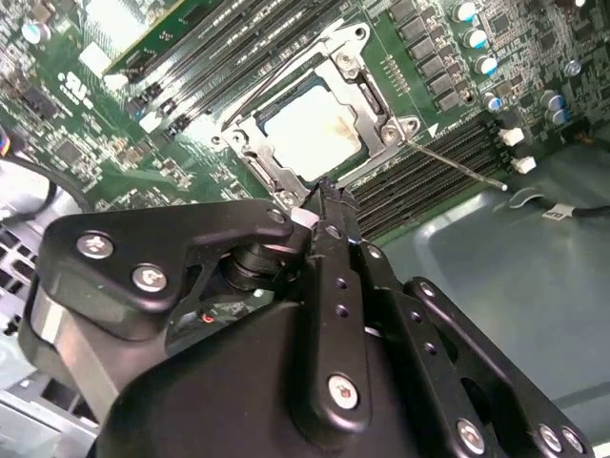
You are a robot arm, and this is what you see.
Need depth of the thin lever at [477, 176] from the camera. 22.0 cm.
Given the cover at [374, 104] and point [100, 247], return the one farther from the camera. The cover at [374, 104].
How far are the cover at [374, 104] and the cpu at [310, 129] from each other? 3.6 cm.
